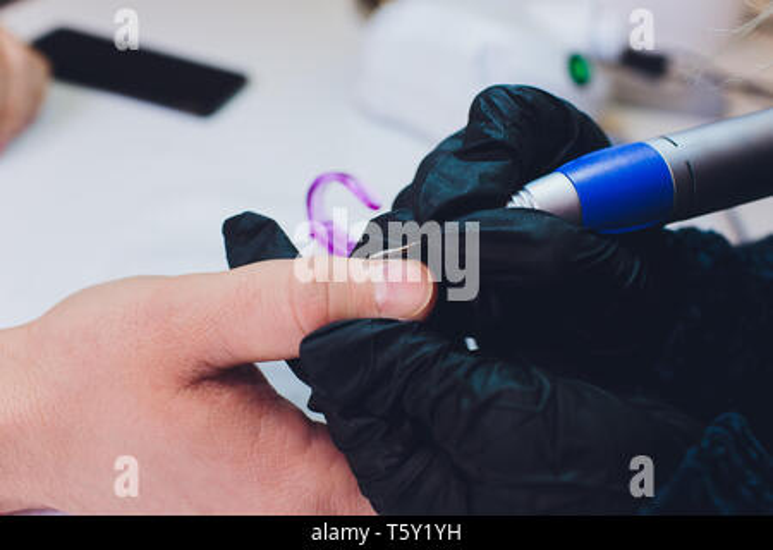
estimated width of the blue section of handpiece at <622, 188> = 2.7 centimetres
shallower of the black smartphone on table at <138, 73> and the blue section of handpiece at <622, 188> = the blue section of handpiece
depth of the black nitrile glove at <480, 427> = 28.6 centimetres
